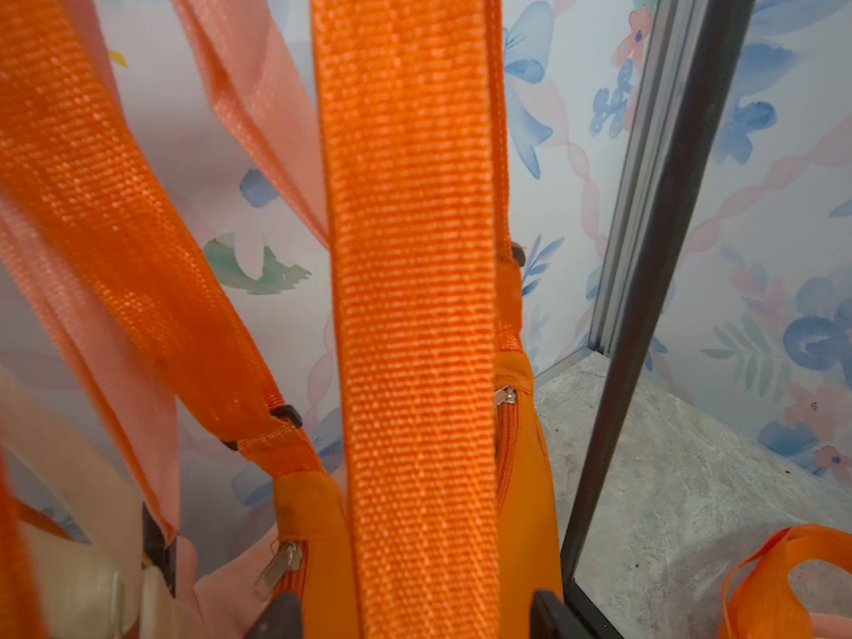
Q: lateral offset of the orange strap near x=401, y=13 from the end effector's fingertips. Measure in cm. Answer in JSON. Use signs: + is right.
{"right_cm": -0.2}
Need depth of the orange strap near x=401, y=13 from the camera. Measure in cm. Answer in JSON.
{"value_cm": 6.2}
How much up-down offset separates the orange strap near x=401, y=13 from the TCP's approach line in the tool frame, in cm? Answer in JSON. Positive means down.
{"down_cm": -10.0}
